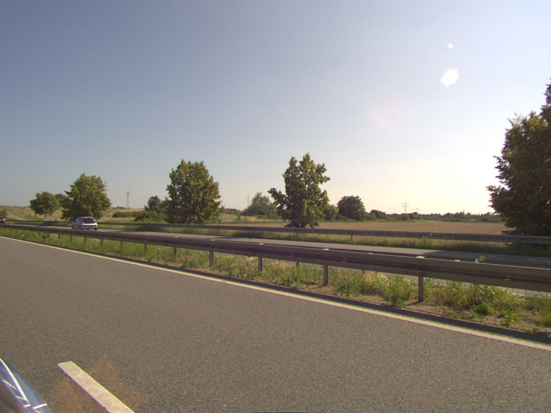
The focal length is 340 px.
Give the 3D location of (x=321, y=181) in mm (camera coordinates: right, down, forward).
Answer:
(3444, -1858, 25779)

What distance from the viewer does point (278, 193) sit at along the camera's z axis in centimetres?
2554

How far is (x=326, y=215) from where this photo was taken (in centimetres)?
2630

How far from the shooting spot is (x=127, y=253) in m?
12.8

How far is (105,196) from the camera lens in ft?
188

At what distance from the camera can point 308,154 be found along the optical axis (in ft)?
89.9

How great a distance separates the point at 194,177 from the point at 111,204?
28677mm

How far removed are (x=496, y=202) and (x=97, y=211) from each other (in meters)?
56.7

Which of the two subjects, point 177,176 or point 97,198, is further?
point 97,198

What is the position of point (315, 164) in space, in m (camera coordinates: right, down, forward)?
(3.11, -3.13, 26.44)

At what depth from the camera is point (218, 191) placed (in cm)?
3704

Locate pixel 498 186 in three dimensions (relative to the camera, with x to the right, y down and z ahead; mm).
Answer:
(11448, -1004, 17360)

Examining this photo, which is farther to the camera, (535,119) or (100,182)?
(100,182)

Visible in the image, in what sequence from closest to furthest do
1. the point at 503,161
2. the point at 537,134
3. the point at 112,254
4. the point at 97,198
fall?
1. the point at 112,254
2. the point at 537,134
3. the point at 503,161
4. the point at 97,198

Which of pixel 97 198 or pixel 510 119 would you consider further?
pixel 97 198

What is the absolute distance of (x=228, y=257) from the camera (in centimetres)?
1220

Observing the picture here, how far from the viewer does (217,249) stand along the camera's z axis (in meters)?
9.07

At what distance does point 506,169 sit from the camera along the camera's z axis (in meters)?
16.1

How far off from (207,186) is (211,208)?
236 cm

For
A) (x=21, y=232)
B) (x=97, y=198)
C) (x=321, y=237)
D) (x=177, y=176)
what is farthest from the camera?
(x=97, y=198)

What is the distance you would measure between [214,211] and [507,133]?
27142 millimetres

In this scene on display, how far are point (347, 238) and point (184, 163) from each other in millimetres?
22859

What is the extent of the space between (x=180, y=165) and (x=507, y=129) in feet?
95.2
